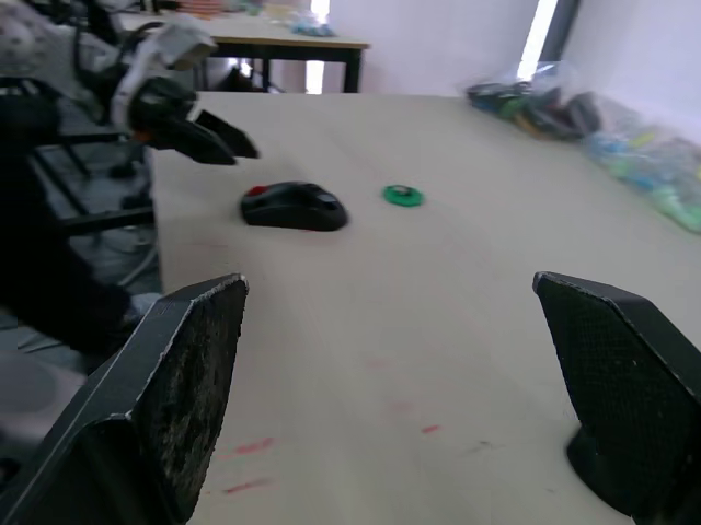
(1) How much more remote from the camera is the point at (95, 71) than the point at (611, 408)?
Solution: roughly 11.5 inches
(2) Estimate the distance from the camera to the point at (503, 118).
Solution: roughly 33.1 inches
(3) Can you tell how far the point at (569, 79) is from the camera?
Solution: roughly 33.2 inches
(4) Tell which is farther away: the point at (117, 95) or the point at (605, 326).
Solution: the point at (117, 95)
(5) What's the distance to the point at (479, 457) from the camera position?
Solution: roughly 9.2 inches
